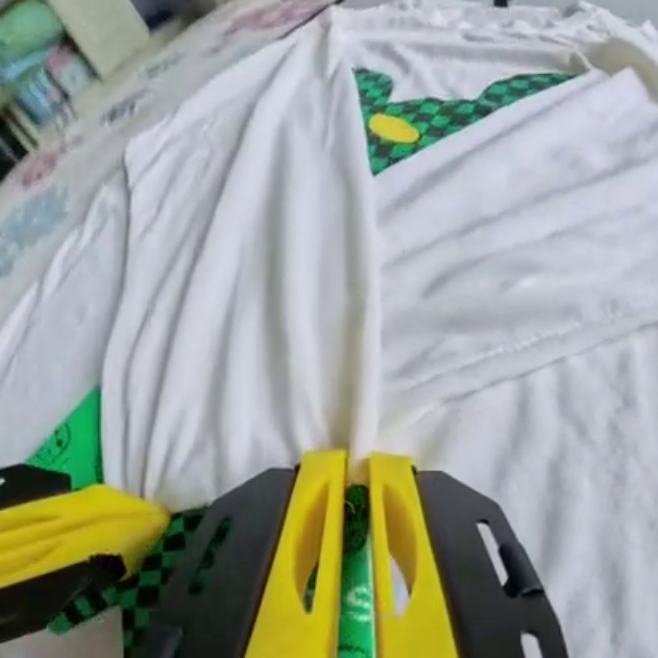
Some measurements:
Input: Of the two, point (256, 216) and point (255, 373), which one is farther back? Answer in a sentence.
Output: That would be point (256, 216).
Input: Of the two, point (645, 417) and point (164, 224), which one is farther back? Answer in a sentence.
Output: That would be point (164, 224).
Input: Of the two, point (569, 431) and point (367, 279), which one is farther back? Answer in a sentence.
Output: That would be point (367, 279).
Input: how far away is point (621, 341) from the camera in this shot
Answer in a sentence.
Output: Its depth is about 0.186 m.
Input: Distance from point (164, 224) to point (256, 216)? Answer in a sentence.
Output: The distance is about 0.098 m.
